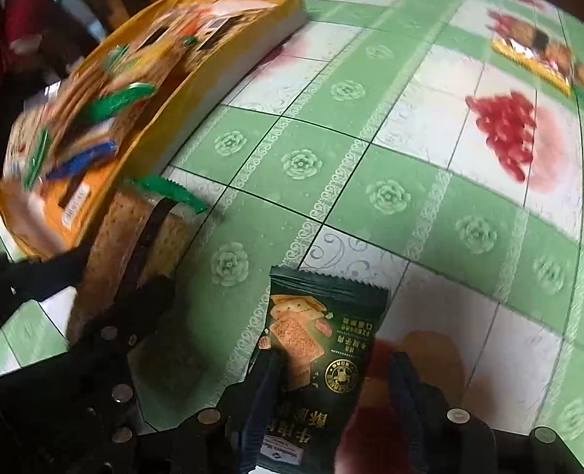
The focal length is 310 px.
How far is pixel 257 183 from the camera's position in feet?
0.547

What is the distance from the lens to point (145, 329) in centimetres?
11.0

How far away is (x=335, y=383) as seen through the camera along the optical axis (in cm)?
10.9

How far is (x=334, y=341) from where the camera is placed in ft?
0.379

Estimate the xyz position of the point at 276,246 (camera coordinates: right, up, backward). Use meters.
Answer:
(-0.007, -0.005, -0.149)

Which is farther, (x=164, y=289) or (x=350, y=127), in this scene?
(x=350, y=127)

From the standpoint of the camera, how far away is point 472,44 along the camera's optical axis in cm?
19.9

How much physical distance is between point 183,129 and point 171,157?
0.021m

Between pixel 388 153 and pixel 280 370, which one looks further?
pixel 388 153

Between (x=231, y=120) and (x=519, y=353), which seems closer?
(x=519, y=353)

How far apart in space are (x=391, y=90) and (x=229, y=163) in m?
0.115

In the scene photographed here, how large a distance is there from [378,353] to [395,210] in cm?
7.0

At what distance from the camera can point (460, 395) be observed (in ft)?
0.344

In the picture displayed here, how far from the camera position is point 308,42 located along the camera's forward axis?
0.725 feet

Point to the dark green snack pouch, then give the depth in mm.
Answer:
[320, 365], 112 mm

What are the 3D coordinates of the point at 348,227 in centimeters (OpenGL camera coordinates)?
(2.7, 0.5, -14.6)

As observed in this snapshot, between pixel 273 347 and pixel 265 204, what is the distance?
74 millimetres

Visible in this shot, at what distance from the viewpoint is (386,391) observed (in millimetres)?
113
